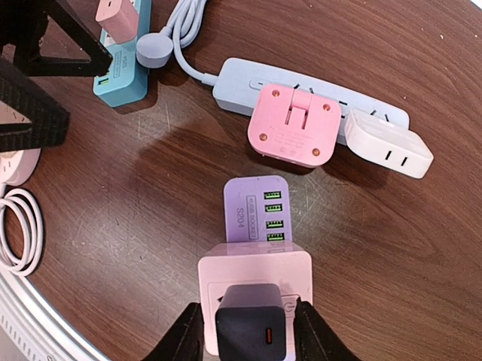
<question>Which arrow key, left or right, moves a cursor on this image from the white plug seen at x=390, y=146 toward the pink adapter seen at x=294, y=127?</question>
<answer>left</answer>
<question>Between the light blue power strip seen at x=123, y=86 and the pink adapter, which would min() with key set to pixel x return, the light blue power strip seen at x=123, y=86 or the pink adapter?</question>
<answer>the light blue power strip</answer>
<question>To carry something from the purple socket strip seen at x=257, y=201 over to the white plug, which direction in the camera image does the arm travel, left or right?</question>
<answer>right</answer>
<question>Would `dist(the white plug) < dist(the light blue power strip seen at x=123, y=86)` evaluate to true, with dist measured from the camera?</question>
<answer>yes</answer>
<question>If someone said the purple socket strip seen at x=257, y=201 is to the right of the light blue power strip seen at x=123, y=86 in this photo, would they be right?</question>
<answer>yes</answer>
